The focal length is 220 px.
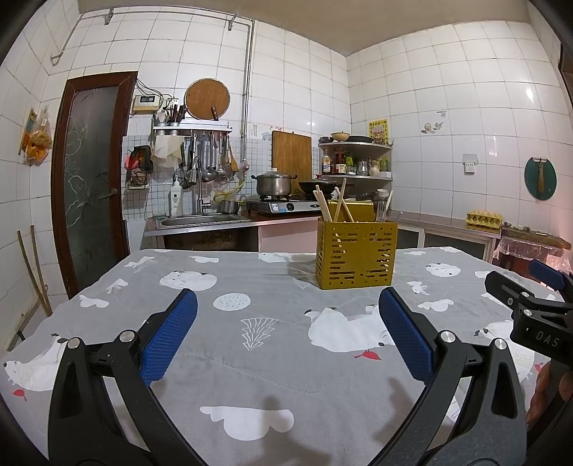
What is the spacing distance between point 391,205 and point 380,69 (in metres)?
1.526

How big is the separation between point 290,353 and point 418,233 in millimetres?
1380

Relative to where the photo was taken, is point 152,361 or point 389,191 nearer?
point 152,361

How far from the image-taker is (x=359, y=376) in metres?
0.179

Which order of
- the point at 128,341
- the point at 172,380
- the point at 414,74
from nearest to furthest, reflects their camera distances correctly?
the point at 128,341
the point at 172,380
the point at 414,74

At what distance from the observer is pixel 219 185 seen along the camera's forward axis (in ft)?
5.082

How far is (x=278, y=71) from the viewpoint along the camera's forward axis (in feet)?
5.527

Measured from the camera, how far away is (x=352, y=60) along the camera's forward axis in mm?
2048

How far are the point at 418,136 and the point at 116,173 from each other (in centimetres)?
246.6

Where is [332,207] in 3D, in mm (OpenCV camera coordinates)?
(94, -42, 445)

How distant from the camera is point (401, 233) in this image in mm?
1399

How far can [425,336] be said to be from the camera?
63 millimetres

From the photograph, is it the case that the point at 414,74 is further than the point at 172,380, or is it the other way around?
the point at 414,74

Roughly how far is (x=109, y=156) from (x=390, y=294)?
1.688 meters

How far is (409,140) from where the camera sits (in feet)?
5.690

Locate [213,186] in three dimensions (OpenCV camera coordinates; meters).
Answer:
(-0.525, -0.305, 1.526)

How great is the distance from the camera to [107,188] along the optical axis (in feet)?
3.703

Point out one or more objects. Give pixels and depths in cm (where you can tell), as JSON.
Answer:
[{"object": "steel pot", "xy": [274, 185], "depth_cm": 143.1}, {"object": "sink", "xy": [201, 220]}, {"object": "yellow slotted utensil holder", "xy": [356, 255], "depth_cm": 39.0}, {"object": "grey patterned tablecloth", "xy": [251, 344], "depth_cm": 23.6}, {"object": "dark door", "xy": [91, 172]}]
